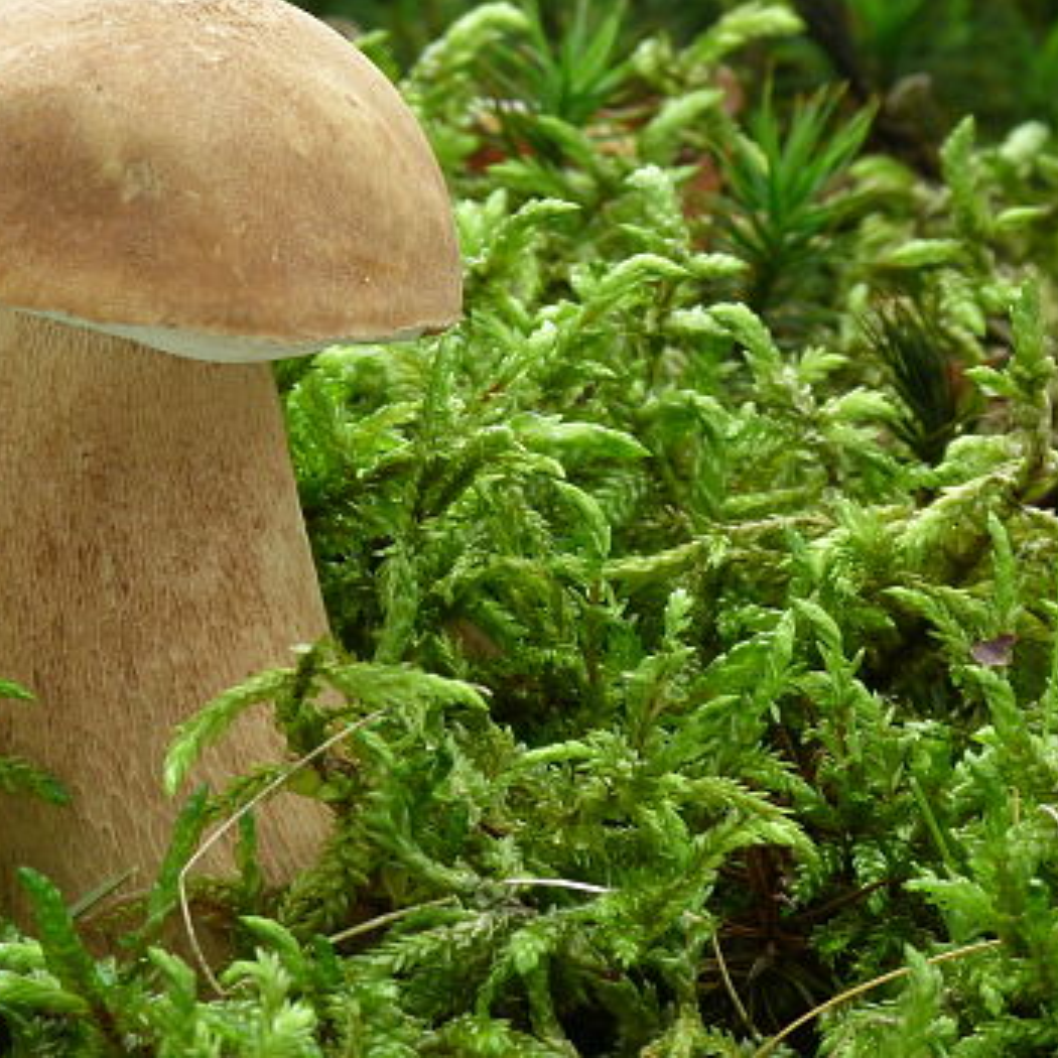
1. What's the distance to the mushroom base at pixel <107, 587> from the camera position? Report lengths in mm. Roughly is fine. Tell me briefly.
Maybe 321 mm.
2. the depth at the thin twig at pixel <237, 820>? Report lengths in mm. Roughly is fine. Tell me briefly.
The camera is 322 mm from the thin twig at pixel <237, 820>.
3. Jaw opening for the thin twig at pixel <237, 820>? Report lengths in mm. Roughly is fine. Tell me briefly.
1 mm, roughly.
